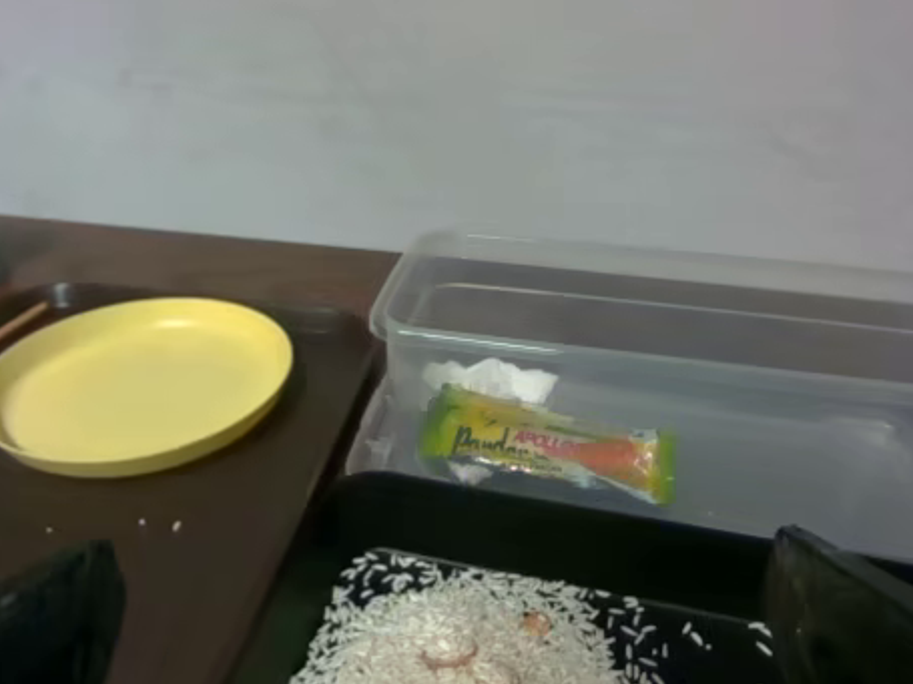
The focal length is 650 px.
> Tell me whether the black tray at pixel column 691, row 568 is left or right of the end effector.
Right.
> Tell me whether the yellow plate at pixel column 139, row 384 is left or right of the end effector.
Left.
> Quick check: fingertips to the yellow plate, along the approach axis, how far?
About 29.9 cm.
